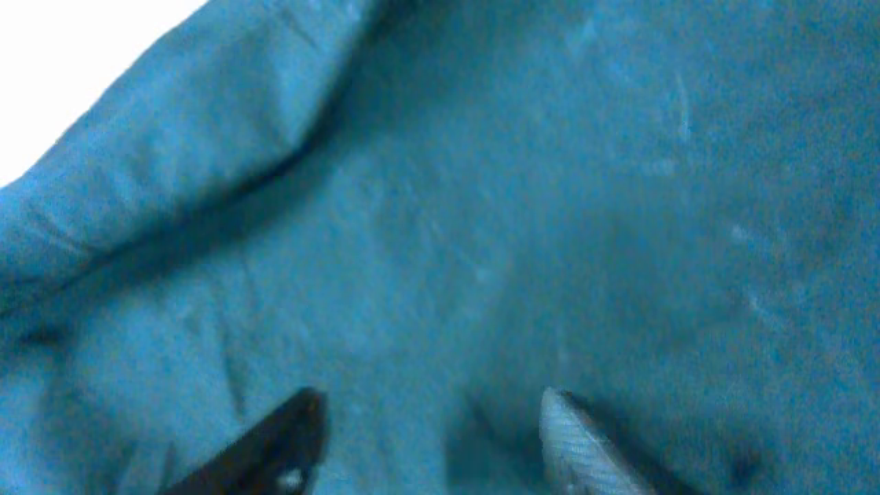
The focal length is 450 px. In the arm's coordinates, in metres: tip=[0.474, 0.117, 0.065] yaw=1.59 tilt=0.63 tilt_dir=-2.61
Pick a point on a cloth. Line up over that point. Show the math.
Cloth: pixel (429, 206)
Where the gripper would land: (504, 362)
Error right in the image ≈ -0.030 m
Error up in the image ≈ 0.060 m
Image right, in the arm's axes = (cos(yaw), sin(yaw)) = (cos(1.59), sin(1.59)) = (-0.019, 1.000)
Image up, in the arm's axes = (-sin(yaw), cos(yaw)) = (-1.000, -0.019)
Move = error right · image right + error up · image up = -0.030 · (-0.019, 1.000) + 0.060 · (-1.000, -0.019) = (-0.059, -0.031) m
New position = tip + move = (0.474, 0.117) + (-0.059, -0.031) = (0.415, 0.086) m
Distance to move = √((-0.059)² + (-0.031)²) = 0.067 m
Already lined up (within 0.02 m)? 0.067 ≥ 0.02, so no
